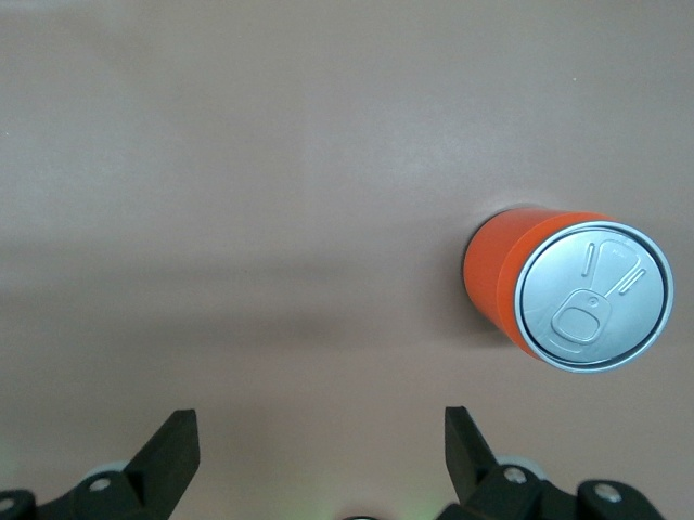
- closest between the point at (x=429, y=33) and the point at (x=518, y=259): point at (x=518, y=259)
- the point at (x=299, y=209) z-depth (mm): 645
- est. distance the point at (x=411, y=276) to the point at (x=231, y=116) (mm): 366
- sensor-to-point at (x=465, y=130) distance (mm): 615
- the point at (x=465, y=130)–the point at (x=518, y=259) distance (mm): 250
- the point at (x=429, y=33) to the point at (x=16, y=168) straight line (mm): 667
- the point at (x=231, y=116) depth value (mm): 628
